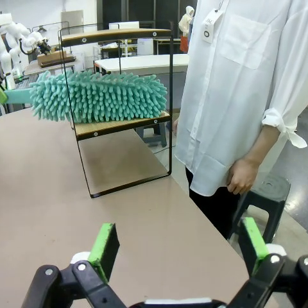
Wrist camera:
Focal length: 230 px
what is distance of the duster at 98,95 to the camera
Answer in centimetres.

Around 44.8 centimetres.

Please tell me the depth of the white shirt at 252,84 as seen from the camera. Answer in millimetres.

About 473 millimetres.

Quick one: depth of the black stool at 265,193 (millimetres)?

I'd say 1158 millimetres.

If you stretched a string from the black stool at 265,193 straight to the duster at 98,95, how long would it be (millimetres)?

Best guess: 1068 millimetres.

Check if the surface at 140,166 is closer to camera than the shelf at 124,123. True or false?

False

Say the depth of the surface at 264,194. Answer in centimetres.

It's roughly 114.7 centimetres from the lens.

